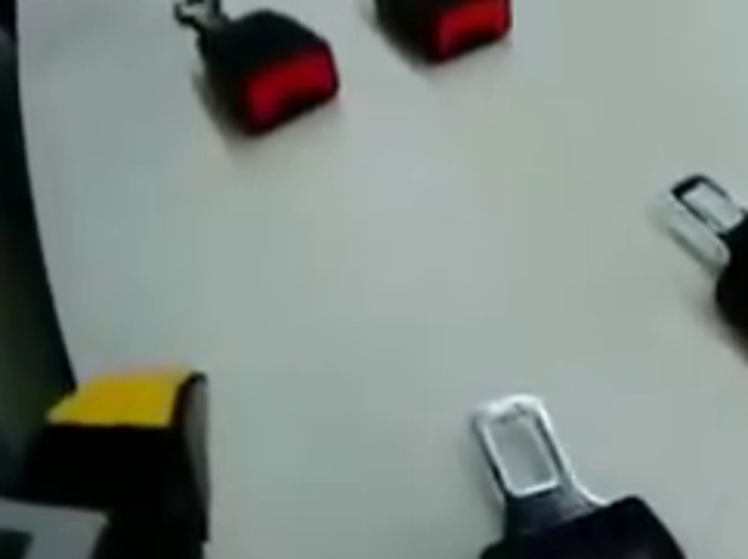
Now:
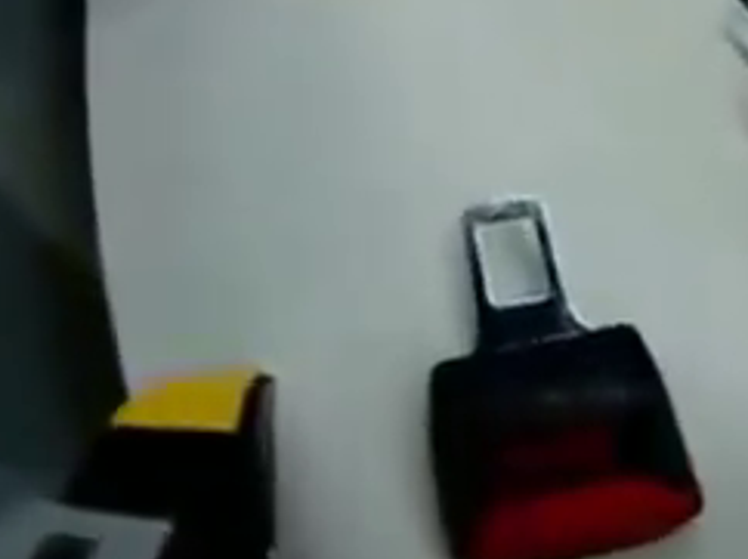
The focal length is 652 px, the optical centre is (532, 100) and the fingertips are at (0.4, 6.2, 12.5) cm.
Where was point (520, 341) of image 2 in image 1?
[543, 522]
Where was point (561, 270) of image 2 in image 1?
[563, 457]
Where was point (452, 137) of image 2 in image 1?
[437, 341]
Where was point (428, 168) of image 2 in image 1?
[421, 372]
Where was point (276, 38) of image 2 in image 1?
[243, 241]
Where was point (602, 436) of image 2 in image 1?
out of view
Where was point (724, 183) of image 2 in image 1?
[676, 360]
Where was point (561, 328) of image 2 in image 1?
[576, 507]
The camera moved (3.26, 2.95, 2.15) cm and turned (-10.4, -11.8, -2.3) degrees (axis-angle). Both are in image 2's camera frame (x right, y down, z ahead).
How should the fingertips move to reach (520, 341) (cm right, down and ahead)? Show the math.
Same point in image 1: (543, 522)
Lens distortion: significant, but it mostly cancels in the depth
With the camera's turn undone = (543, 522) rotated by (10.4, 11.8, 2.3) degrees = (659, 379)
Shift in x = 659 - 520 = 139 px
Pixels from centre = 659 - 532 = 127 px
Depth = (focal length · move right - pixels from centre · move ahead) / shift = (652 · 3.26 - 127 · 2.15) / 139 = (2125.52 - 273.05) / 139 = 1852.47 / 139 = 13.3 cm
Right of the camera ≈ -0.3 cm
Down from the camera ≈ 5.2 cm
From the fingertips = (right, down, depth) - fingertips = (-0.3, 5.2, 13.3) - (0.4, 6.2, 12.5) = (-0.7, -1.0, 0.8) cm
Between the fingers? maybe
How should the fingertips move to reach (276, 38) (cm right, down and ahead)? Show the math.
Same point in image 1: (243, 241)
Lens distortion: too large to triangulate
Estimated depth ≈ 22.7 cm
Right of the camera ≈ -9.4 cm
Down from the camera ≈ -2.3 cm
From the fingertips = (right, down, depth) - fingertips = (-9.4, -2.3, 22.7) - (0.4, 6.2, 12.5) = (-9.8, -8.5, 10.2) cm
Between the fingers? no
